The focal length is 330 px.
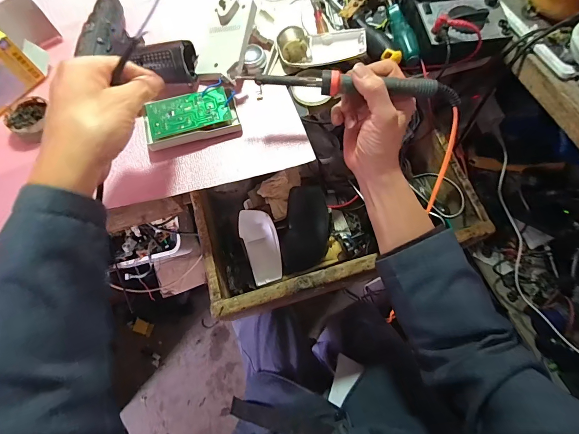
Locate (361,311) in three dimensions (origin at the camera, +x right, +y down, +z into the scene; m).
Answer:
(0.139, 0.181, 0.626)

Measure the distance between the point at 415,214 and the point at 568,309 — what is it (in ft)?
1.602

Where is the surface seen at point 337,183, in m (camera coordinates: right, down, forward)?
(0.085, -0.060, 0.576)

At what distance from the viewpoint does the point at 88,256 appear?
0.261 m

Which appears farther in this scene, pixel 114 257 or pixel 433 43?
pixel 114 257

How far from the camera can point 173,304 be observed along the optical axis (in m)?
1.100

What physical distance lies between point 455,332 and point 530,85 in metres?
0.350

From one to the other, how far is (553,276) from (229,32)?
29.68 inches

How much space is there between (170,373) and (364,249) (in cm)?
84.2

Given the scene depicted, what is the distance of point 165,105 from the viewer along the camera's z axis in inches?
15.70

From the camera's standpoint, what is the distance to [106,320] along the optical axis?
0.271m

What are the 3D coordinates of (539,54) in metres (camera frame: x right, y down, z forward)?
(0.328, -0.213, 0.426)

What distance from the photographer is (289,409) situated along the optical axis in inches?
19.89

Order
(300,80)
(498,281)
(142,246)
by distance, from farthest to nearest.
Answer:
(142,246)
(498,281)
(300,80)

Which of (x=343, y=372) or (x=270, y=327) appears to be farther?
(x=270, y=327)

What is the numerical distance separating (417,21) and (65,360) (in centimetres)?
52.9

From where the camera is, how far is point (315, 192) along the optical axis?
501mm

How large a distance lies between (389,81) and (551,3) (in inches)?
11.73

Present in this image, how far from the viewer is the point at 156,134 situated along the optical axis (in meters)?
0.384

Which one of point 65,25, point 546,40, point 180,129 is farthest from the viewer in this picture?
point 65,25

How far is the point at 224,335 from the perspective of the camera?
1087 millimetres

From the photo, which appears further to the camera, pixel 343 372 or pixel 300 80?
pixel 343 372

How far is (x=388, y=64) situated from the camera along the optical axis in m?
0.352
